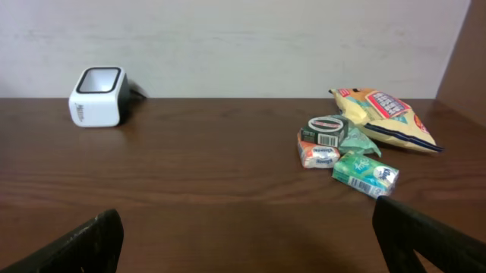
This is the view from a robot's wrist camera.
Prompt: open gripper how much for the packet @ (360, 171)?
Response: About 47 millimeters, judging by the image.

